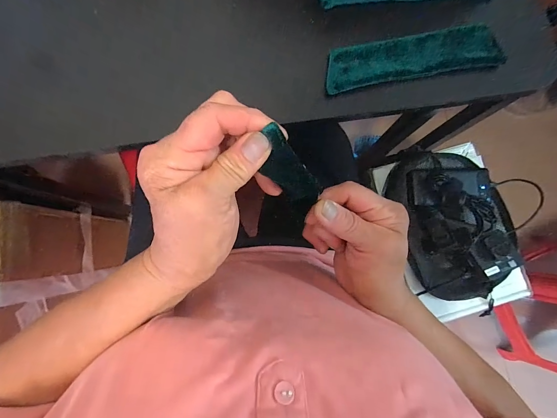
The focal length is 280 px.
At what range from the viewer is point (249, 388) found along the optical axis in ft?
0.567

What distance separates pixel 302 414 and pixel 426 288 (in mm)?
448

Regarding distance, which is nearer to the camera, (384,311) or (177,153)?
(177,153)

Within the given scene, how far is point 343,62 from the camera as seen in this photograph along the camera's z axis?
0.909ft

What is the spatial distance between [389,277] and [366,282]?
0.062 ft

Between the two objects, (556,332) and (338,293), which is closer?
(338,293)

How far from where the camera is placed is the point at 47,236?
61.4cm

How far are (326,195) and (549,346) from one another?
1.463 meters

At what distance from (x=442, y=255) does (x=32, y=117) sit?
831mm

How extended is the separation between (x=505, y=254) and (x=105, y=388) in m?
0.597

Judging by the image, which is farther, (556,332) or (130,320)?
(556,332)

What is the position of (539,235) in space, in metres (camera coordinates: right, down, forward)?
(1.041, 0.105, 1.127)

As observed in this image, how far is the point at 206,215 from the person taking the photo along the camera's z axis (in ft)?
0.531

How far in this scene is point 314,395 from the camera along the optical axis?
177 mm

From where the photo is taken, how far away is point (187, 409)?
0.155 metres

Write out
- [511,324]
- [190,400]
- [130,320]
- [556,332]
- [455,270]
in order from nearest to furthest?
[190,400]
[130,320]
[455,270]
[511,324]
[556,332]

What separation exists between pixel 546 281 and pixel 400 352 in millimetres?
909

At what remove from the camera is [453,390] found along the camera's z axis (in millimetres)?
206

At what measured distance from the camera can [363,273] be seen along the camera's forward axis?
236 mm

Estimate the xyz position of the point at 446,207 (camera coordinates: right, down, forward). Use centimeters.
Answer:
(30.3, -0.3, 51.1)

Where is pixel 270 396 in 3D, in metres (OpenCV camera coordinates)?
(-0.005, 0.114, 0.172)

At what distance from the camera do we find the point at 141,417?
0.148 m

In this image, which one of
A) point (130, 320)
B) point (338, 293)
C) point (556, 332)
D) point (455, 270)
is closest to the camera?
point (130, 320)
